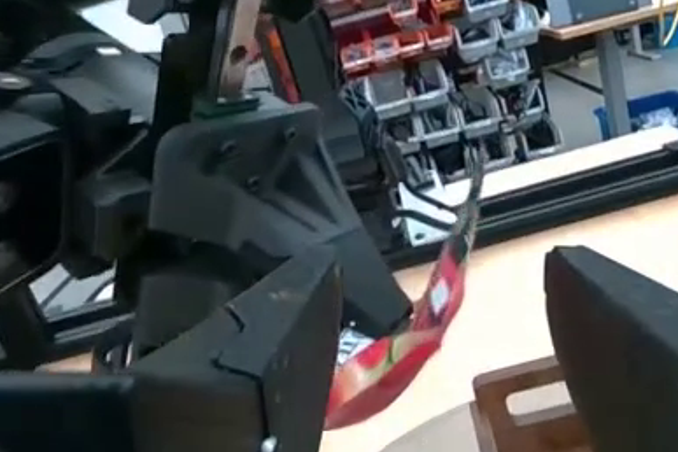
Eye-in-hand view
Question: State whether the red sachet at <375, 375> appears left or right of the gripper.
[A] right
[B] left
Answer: B

